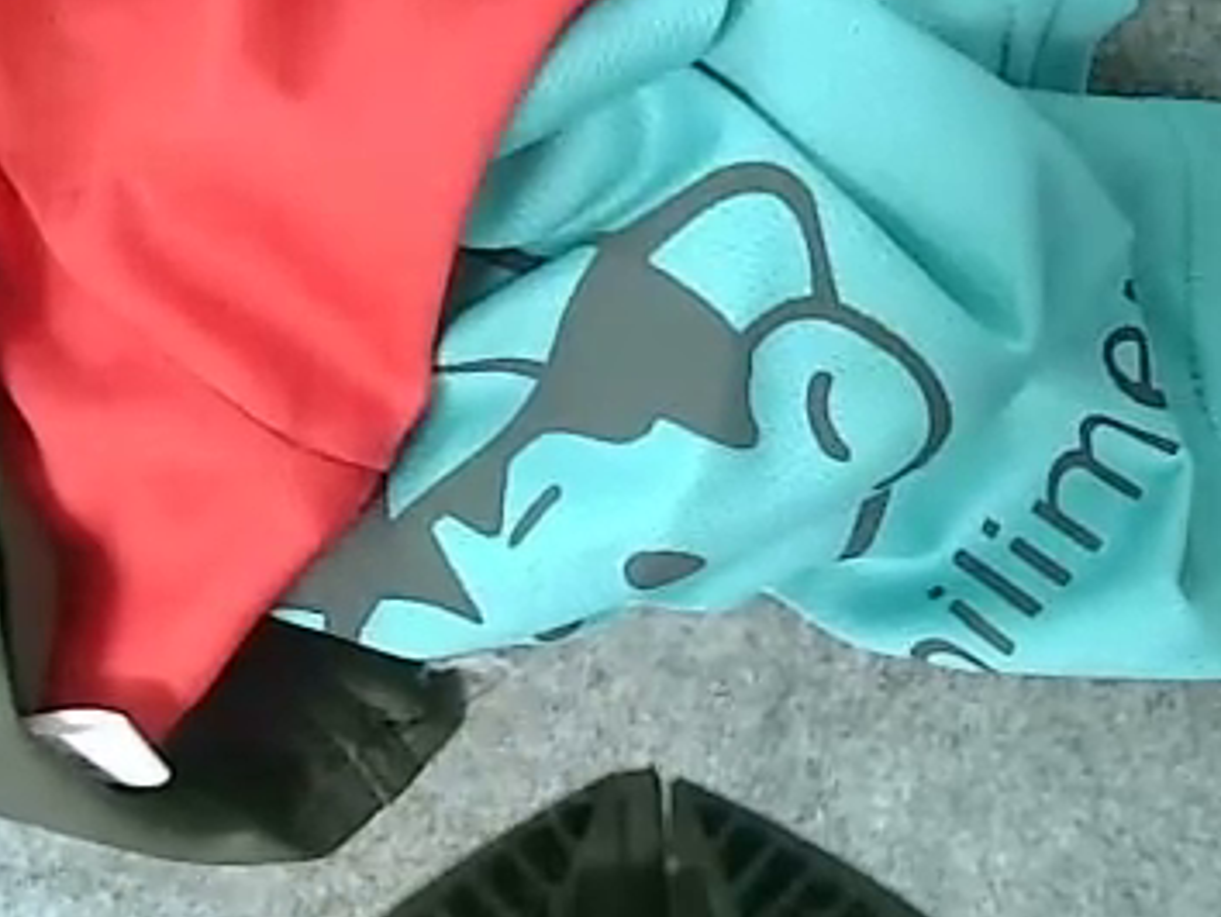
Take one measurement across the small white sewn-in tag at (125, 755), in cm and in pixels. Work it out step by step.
Actual span ≈ 1.6 cm
Edges: (54, 711), (166, 780)
Span in pixels = √((166 − 54)² + (780 − 711)²) = 132 px
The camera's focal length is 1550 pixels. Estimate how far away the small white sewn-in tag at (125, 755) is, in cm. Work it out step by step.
Distance = focal length × actual span ÷ span in pixels = 1550 × 1.6 ÷ 132 = 18.8 cm
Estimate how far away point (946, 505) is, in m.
0.215
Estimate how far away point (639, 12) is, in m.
0.171
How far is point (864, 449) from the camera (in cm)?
18.5
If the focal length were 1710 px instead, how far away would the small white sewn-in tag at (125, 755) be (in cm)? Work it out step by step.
Distance = focal length × actual span ÷ span in pixels = 1710 × 1.6 ÷ 132 = 20.7 cm
